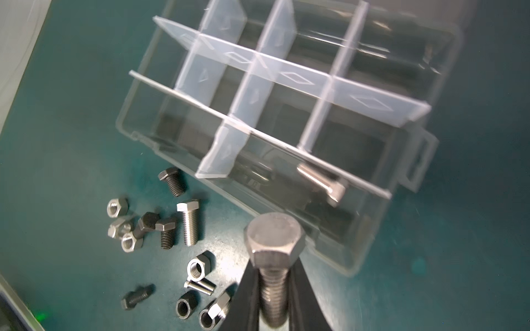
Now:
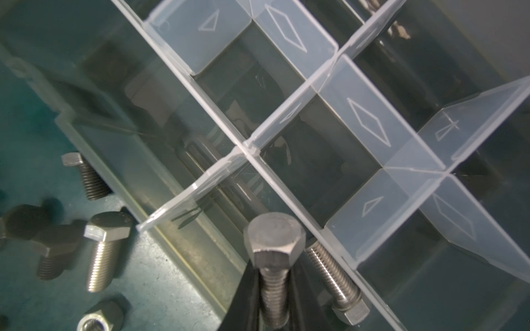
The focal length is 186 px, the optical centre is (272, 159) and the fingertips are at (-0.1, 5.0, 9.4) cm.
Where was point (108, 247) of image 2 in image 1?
[189, 214]
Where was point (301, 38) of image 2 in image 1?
[245, 58]
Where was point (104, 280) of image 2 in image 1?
[193, 237]
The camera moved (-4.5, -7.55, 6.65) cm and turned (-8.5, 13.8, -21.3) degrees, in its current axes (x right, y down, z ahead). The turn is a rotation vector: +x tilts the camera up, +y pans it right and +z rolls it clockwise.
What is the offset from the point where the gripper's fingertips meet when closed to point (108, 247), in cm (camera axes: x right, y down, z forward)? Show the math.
Match in image 1: (189, 214)
Lens distortion: small
Without the rotation = (189, 214) rotated by (8.5, -13.8, 21.3) degrees = (119, 145)
Disparity in y = 145 - 247 = -102 px
Pixels from centre = 145 - 159 = -14 px
Depth = (focal length · move down - pixels from centre · move ahead) / disparity = (186 · (-7.55) - (-14) · 6.65) / (-102) = (-1404.3 - (-93.1)) / (-102) = -1311.2 / (-102) = 12.9 cm
Right of the camera ≈ -11.5 cm
Down from the camera ≈ 5.7 cm
From the fingertips = (right, down, depth) - fingertips = (-11.5, 5.7, 12.9) - (-0.1, 5.0, 9.4) = (-11.4, 0.7, 3.5) cm
Between the fingers? no
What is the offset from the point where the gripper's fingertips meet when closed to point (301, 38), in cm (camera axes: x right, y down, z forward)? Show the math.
Match in image 1: (245, 58)
Lens distortion: small, but non-square pixels can throw off triangulation
Depth by eye ≈ 10.8 cm
Right of the camera ≈ 1.6 cm
Down from the camera ≈ -6.6 cm
From the fingertips = (right, down, depth) - fingertips = (1.6, -6.6, 10.8) - (-0.1, 5.0, 9.4) = (1.7, -11.6, 1.4) cm
Between the fingers? no
